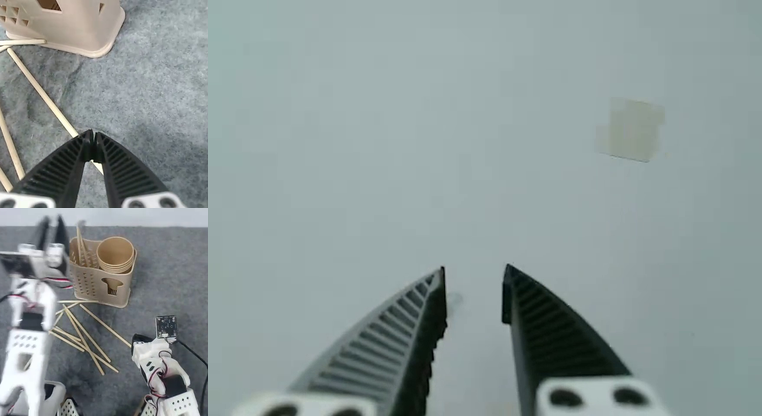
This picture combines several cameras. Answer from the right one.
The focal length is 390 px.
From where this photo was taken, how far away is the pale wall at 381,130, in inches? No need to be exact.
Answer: Roughly 14 in.
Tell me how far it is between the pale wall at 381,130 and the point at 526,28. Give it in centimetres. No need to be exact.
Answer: I'd say 16 cm.
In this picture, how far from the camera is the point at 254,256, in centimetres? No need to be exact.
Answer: Roughly 37 cm from the viewpoint.
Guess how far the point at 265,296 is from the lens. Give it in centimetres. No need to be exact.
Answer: It's roughly 38 cm from the lens.
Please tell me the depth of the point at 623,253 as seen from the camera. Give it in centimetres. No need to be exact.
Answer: Roughly 42 cm from the viewpoint.
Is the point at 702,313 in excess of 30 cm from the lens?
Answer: Yes
